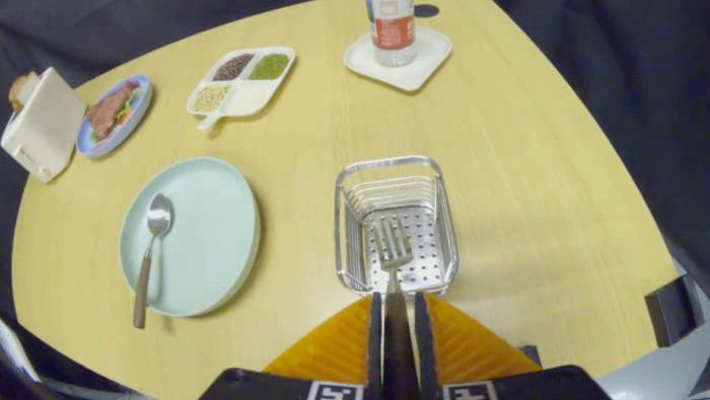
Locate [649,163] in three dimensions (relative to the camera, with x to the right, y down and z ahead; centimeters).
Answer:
(80.5, -8.1, 62.5)

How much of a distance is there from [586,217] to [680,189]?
2.175 feet

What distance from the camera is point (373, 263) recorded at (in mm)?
289

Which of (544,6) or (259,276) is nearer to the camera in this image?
(259,276)

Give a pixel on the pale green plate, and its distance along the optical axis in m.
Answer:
[216,229], 0.343 m

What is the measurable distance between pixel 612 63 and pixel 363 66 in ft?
2.385

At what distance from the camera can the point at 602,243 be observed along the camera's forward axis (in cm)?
25.0

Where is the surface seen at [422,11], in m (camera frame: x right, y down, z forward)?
(0.111, -0.388, 0.489)

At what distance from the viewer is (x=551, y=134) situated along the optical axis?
0.320 metres

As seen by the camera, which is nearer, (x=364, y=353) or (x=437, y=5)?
(x=364, y=353)

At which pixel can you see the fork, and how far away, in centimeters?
(394, 251), 28.8 centimeters

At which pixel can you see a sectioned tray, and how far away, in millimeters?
(243, 79), 459 millimeters

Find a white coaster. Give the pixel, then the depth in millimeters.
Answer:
(431, 59), 407 millimeters

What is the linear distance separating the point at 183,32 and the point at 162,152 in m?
0.547

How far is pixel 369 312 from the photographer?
12.7 cm

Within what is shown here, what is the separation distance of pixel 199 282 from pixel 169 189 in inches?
5.87

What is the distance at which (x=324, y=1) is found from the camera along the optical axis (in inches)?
22.67

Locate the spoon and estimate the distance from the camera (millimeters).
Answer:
[151, 255], 337 millimeters

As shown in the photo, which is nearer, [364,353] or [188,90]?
[364,353]

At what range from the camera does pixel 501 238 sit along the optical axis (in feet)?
0.924

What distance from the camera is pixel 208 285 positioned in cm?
31.1

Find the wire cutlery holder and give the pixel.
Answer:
(350,229)

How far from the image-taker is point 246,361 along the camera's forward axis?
0.272 metres
